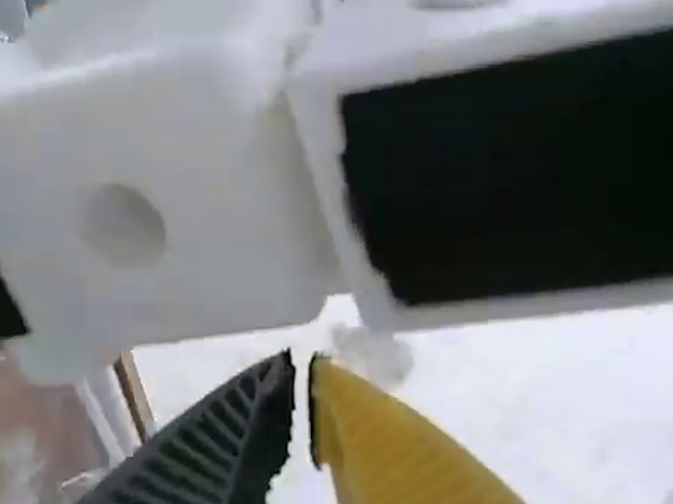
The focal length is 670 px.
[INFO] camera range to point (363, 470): 102 millimetres.
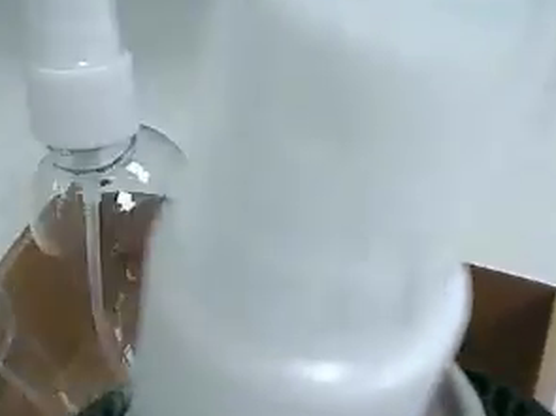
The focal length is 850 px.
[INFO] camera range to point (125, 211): 195 millimetres.
